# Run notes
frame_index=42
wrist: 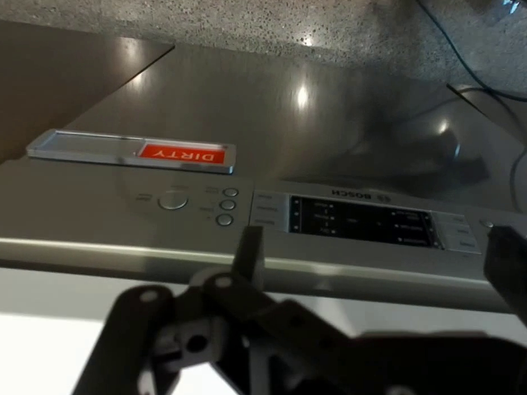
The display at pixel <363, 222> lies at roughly 0.319 m from the camera.
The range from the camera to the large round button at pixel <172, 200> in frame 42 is 0.319 m.
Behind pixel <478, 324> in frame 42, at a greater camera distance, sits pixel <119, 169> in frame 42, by 0.090 m.
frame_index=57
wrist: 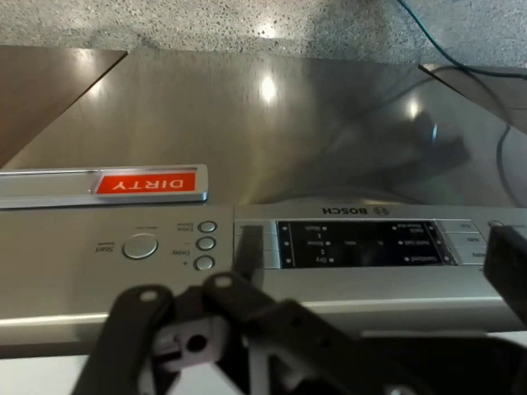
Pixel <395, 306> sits 0.245 m from the camera.
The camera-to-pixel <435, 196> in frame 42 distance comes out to 0.392 m.
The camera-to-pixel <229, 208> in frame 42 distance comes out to 0.318 m.
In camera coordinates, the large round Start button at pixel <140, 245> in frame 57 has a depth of 0.273 m.
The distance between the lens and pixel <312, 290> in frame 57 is 0.248 m.
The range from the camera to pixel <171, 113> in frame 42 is 0.512 m.
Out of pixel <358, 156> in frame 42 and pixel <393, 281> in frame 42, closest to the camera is pixel <393, 281> in frame 42.
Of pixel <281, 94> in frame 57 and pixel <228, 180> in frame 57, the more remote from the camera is pixel <281, 94> in frame 57.
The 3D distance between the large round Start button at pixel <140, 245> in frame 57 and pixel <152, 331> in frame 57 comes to 0.184 m.
